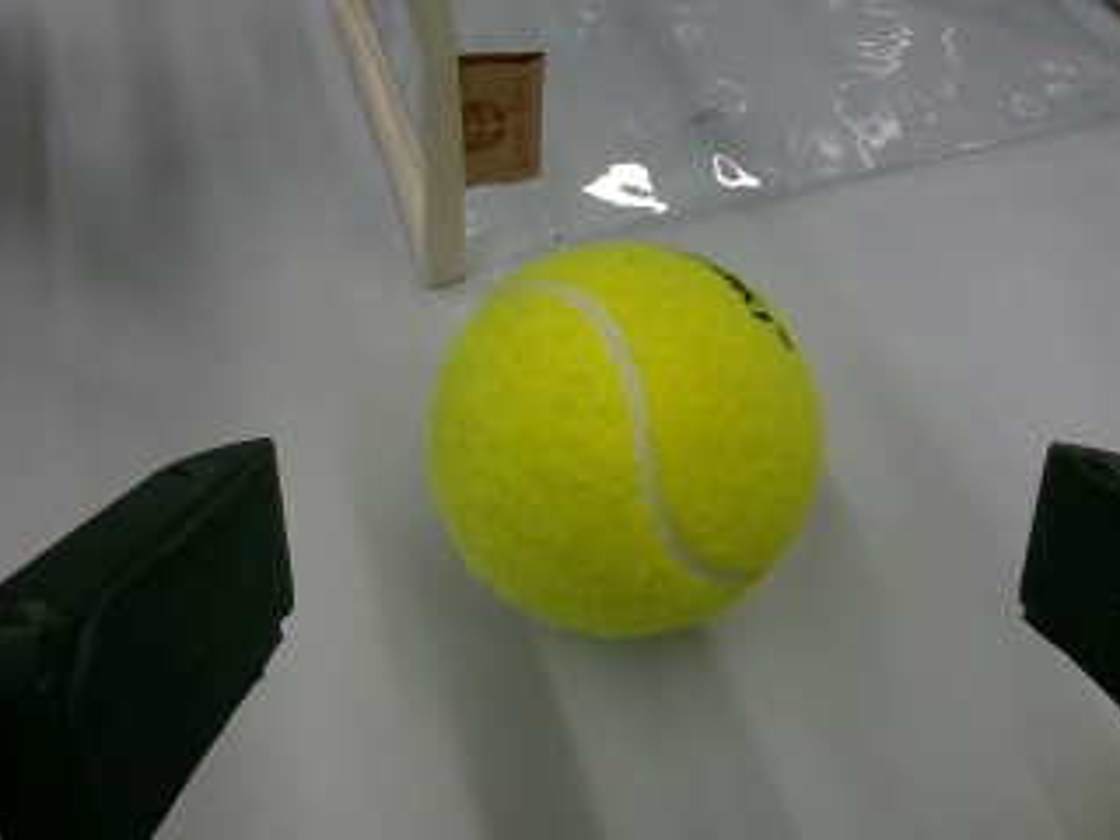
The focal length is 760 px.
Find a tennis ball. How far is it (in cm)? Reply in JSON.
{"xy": [624, 428], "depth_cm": 10.4}
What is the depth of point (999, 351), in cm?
18.5
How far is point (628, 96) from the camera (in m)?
0.225
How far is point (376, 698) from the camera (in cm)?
14.5
